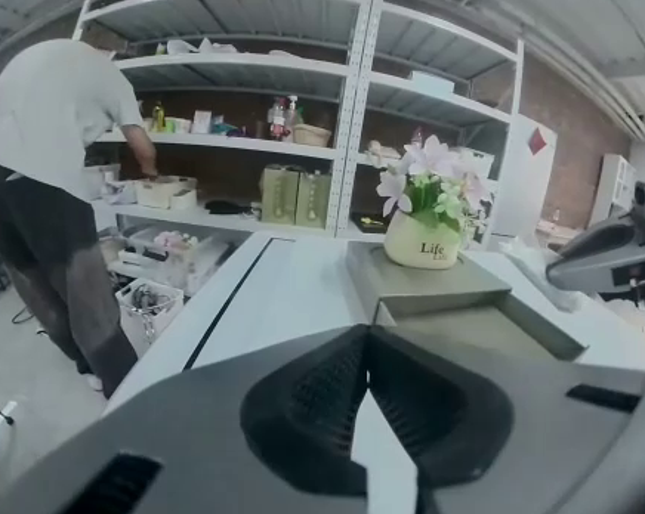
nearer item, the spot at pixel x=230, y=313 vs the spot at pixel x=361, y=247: the spot at pixel x=230, y=313
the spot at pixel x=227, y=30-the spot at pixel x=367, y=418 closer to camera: the spot at pixel x=367, y=418
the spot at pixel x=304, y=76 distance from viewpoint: 94.9 cm
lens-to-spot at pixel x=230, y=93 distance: 136.3 cm
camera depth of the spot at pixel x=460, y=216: 24.6 cm
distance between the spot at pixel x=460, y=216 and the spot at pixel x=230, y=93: 182.7 cm
